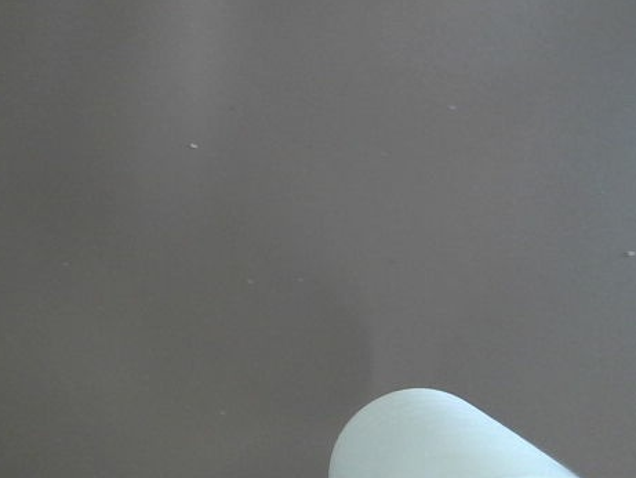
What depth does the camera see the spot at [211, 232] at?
267 millimetres.
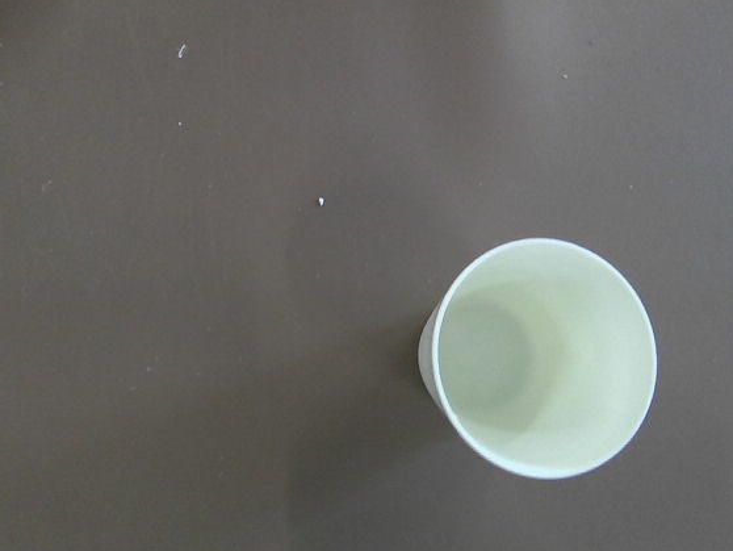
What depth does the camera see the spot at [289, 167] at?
290 millimetres.
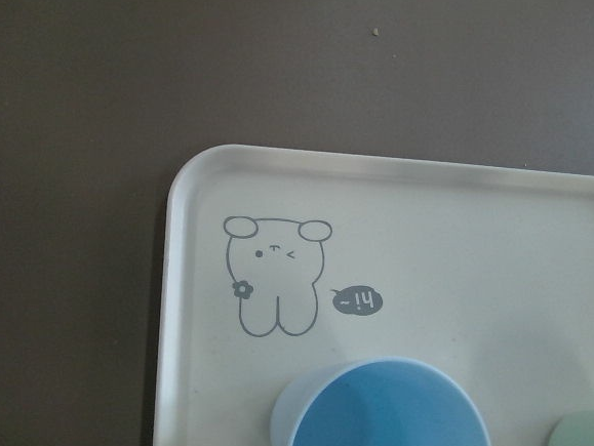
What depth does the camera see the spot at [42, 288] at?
226 millimetres.
